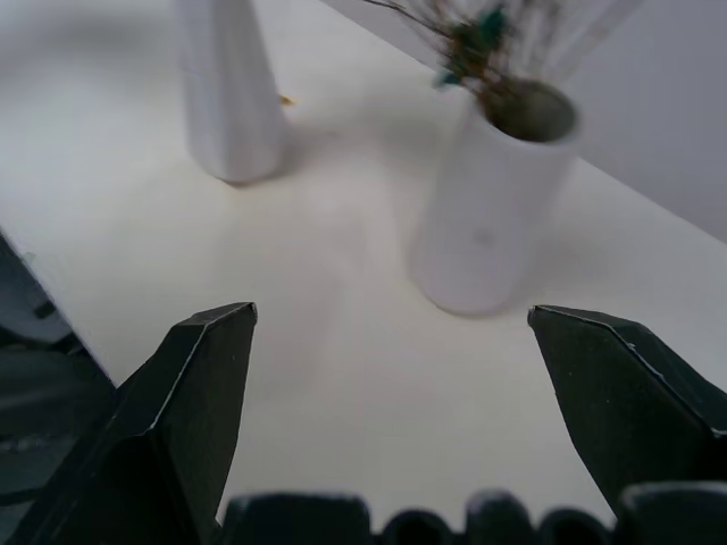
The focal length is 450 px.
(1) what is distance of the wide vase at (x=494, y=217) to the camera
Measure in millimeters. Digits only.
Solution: 232
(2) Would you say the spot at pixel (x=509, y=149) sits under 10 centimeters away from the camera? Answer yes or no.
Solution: No
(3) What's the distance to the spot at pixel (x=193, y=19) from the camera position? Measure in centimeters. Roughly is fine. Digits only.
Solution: 26
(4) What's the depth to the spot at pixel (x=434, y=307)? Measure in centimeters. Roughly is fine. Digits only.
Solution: 31
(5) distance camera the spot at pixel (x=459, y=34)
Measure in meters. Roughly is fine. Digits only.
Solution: 0.20
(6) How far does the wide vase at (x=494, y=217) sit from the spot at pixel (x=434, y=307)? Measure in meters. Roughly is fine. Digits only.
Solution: 0.10
